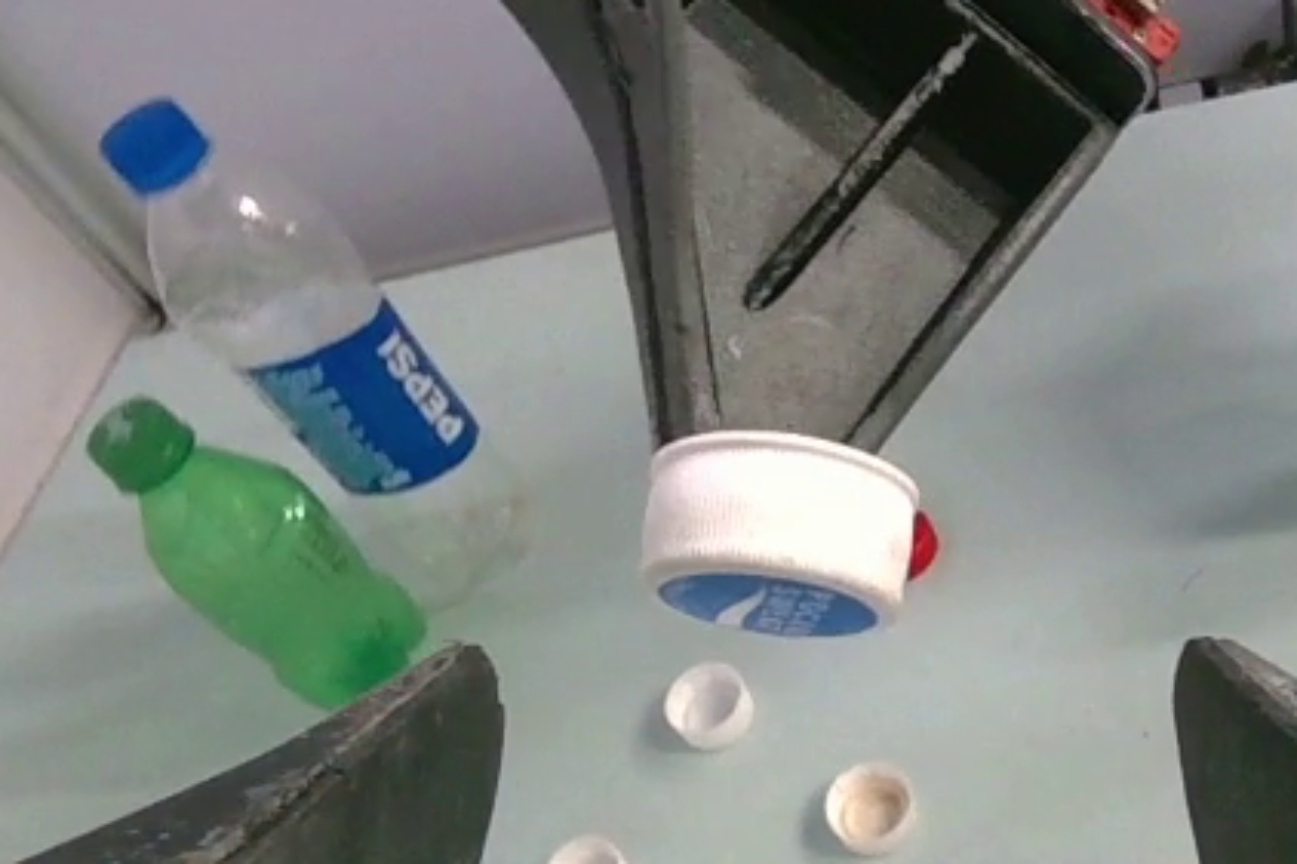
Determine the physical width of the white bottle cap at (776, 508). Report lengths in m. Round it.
Around 0.03 m
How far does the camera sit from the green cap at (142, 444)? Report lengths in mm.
Around 455 mm
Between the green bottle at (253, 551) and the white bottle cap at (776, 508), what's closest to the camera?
The white bottle cap
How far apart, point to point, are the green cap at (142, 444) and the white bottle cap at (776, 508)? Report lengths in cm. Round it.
Around 39 cm
